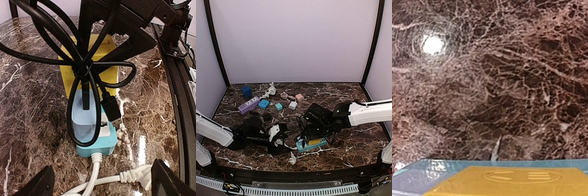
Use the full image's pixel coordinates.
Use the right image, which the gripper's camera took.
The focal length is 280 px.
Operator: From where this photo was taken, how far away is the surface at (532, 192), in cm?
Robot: 7.9 cm.
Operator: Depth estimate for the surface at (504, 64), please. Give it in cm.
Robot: 17.9 cm.
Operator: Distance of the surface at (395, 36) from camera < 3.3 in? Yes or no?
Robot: No.
